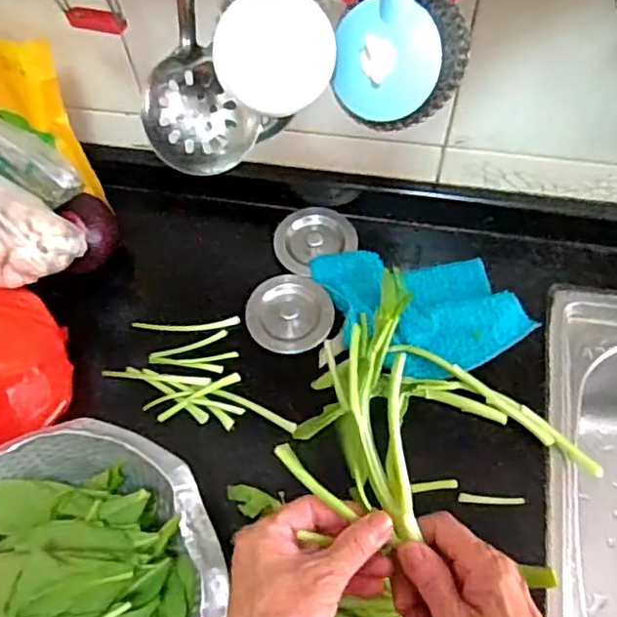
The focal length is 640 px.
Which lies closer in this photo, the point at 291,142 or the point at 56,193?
the point at 56,193

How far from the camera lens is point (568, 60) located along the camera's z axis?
540mm

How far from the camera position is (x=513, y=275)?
66.5 cm

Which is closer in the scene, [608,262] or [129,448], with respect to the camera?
[129,448]

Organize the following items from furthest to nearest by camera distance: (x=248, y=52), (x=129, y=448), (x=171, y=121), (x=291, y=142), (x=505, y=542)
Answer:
1. (x=291, y=142)
2. (x=505, y=542)
3. (x=129, y=448)
4. (x=171, y=121)
5. (x=248, y=52)

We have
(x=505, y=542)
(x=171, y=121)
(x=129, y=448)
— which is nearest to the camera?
(x=171, y=121)

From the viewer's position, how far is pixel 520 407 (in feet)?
1.961

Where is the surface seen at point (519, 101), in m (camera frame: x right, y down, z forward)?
(0.190, -0.187, 0.581)

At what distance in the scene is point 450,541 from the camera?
0.393 m

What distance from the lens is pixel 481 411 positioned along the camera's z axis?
1.970ft

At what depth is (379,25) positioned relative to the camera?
0.351 meters

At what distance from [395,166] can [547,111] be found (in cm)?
15.6

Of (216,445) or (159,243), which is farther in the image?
(159,243)

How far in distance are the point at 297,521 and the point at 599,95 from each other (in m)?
0.449

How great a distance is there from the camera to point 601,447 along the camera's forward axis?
2.701 feet

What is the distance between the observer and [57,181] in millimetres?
567

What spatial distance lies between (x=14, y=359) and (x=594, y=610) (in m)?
0.674

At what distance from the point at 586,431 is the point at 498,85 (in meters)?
0.483

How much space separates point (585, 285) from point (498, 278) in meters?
0.095

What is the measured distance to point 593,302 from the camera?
672mm

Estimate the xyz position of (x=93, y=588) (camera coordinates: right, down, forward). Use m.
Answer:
(-0.149, 0.194, 0.437)

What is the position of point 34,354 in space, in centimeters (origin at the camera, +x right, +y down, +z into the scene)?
(-24.4, 4.1, 56.1)

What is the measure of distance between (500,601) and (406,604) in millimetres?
63
